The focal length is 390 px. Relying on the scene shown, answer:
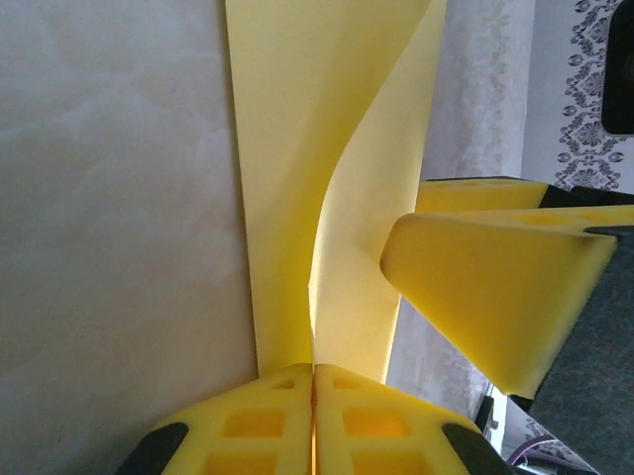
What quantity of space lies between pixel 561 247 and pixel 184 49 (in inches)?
2.88

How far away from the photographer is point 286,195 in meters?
0.091

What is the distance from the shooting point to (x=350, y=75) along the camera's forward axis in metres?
0.104

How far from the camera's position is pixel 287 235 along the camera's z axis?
93mm

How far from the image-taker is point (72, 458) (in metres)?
0.058

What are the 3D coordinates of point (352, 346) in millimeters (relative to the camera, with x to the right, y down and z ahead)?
(12, 29, 108)

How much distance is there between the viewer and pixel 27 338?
51 mm

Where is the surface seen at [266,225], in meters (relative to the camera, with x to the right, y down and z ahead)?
(-0.010, -0.004, 0.087)

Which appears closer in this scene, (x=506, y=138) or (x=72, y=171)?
(x=72, y=171)

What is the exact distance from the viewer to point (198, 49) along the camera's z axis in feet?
0.224

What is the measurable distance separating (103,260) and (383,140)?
7.8cm

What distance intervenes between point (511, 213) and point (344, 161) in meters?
0.042

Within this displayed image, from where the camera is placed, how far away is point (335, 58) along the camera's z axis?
100mm

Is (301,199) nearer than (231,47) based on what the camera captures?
No

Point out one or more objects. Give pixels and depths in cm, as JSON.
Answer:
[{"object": "paper", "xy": [297, 168], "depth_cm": 9.3}]

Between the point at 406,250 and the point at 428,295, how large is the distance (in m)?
0.011

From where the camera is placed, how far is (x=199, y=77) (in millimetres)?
69
